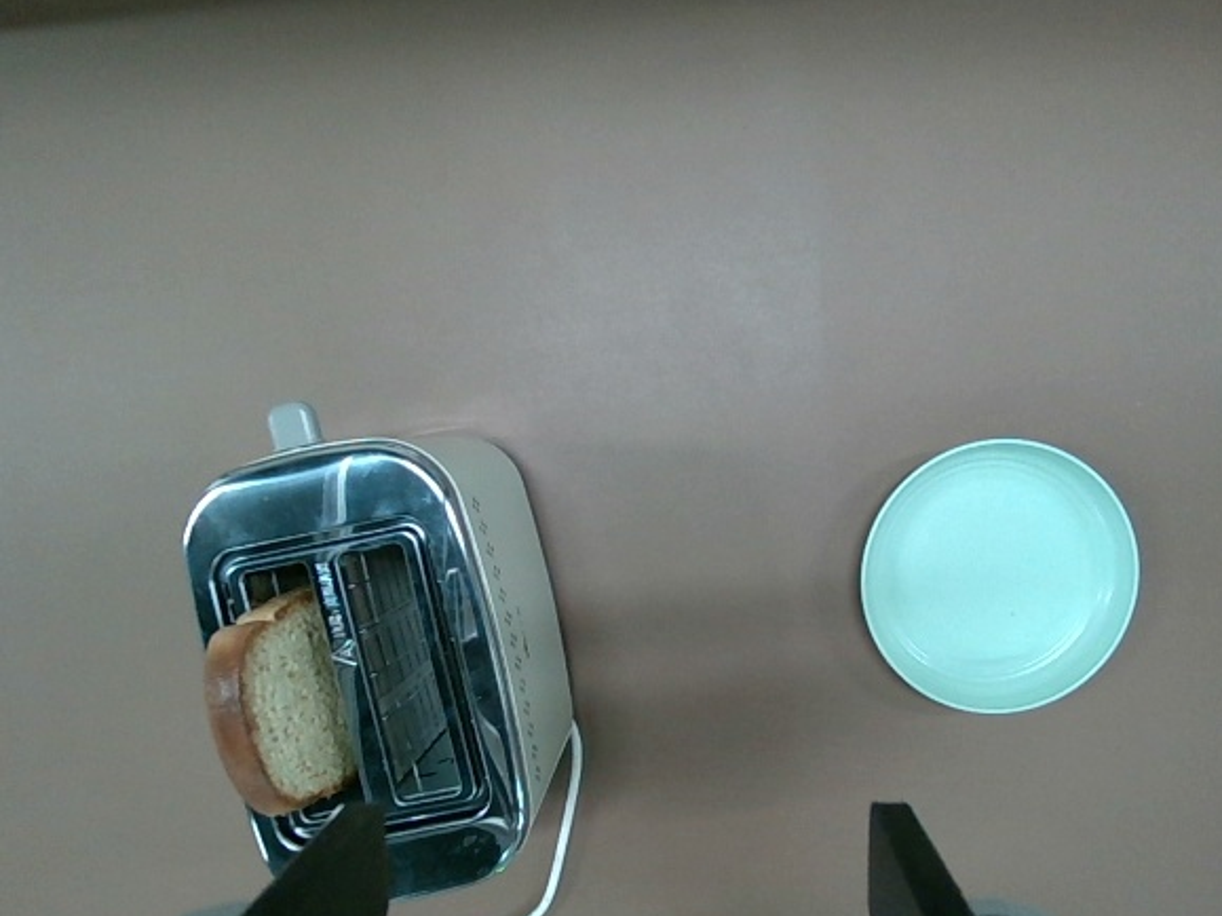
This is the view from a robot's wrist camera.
> The pale mint plate — how wide is it in reality, in centimetres? Format: JSON
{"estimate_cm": 19.9}
> Where along the depth axis is the toaster, counting from the camera, in centimetres? Format: JSON
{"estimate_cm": 42.2}
> Looking at this photo, is the pale mint plate or the bread slice farther from where the picture was taken? Format: JSON
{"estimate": "pale mint plate"}
> distance from the pale mint plate at 1001,556 to the bread slice at 275,699, in centimetres? Format: JSON
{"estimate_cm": 48.0}
